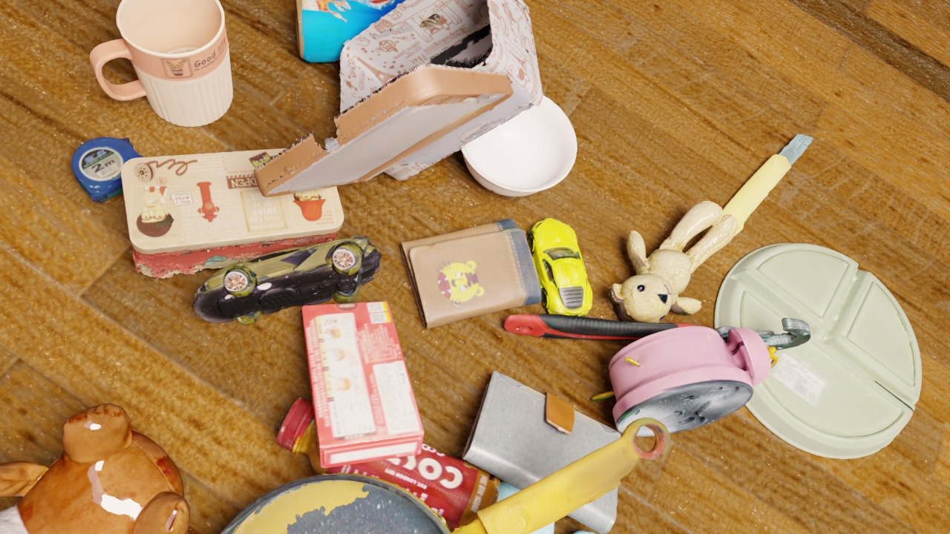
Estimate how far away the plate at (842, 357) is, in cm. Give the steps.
Endpoints: (816, 244), (816, 455)
Physical size ≈ 21.4 cm
Size in pixels = 455 − 244 = 211 px
Focal length ≈ 680 px
Depth = focal length × physical size / size in pixels = 680 × 21.4 / 211 = 69.0 cm
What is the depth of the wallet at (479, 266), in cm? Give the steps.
Endpoints: (411, 285), (532, 257)
Physical size ≈ 11.5 cm
Size in pixels = √((532 − 411)² + (285 − 257)²) = 124 px
Depth = focal length × physical size / size in pixels = 680 × 11.5 / 124 = 63.1 cm
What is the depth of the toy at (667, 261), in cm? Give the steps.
Endpoints: (705, 200), (645, 322)
Physical size ≈ 13.3 cm
Size in pixels = √((705 − 645)² + (322 − 200)²) = 136 px
Depth = focal length × physical size / size in pixels = 680 × 13.3 / 136 = 66.5 cm
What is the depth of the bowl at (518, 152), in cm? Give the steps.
Endpoints: (479, 183), (572, 124)
Physical size ≈ 10.9 cm
Size in pixels = √((572 − 479)² + (183 − 124)²) = 110 px
Depth = focal length × physical size / size in pixels = 680 × 10.9 / 110 = 67.4 cm
